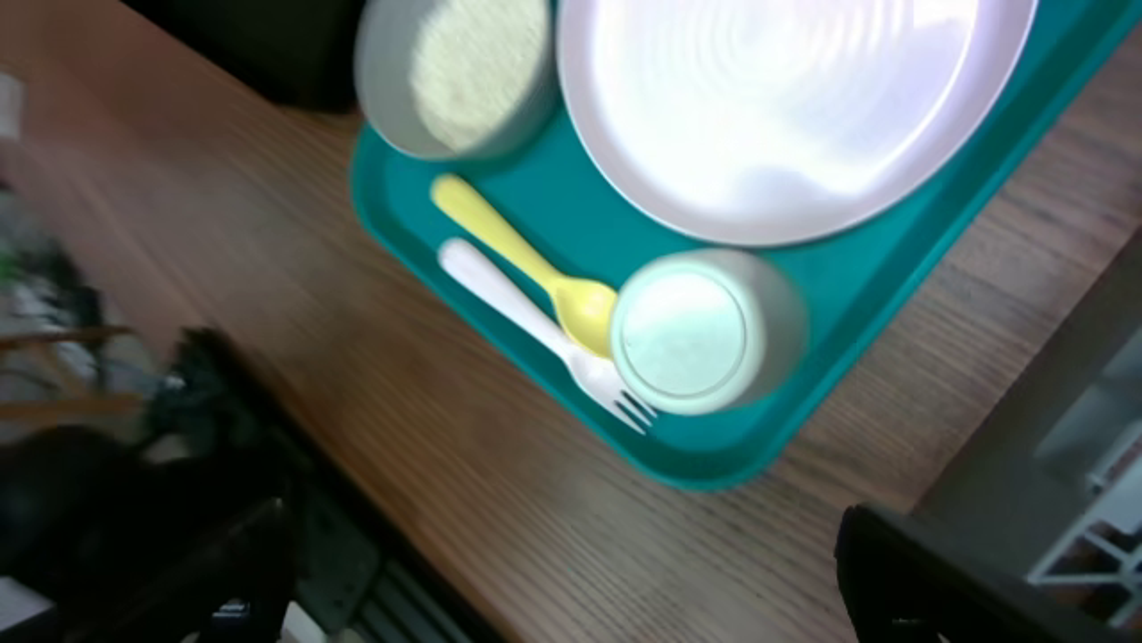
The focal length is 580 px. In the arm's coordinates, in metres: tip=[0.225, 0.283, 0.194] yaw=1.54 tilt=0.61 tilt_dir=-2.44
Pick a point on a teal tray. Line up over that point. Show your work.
Teal tray: at (859, 270)
Going straight down, the gripper lands at: (710, 422)
Offset right in the picture ≈ 0.050 m
Offset up in the picture ≈ 0.059 m
Picture right, in the arm's axes = (cos(yaw), sin(yaw)) = (cos(1.54), sin(1.54)) = (0.031, 1.000)
Picture up, in the arm's axes = (-sin(yaw), cos(yaw)) = (-1.000, 0.031)
Move = offset right * picture right + offset up * picture up = 0.050 * (0.031, 1.000) + 0.059 * (-1.000, 0.031) = (-0.057, 0.052) m
New position = tip + move = (0.225, 0.283) + (-0.057, 0.052) = (0.168, 0.335) m
Distance to move = sqrt((-0.057)^2 + 0.052^2) = 0.077 m
Lined up already (within 0.02 m)? 0.077 >= 0.02, so no
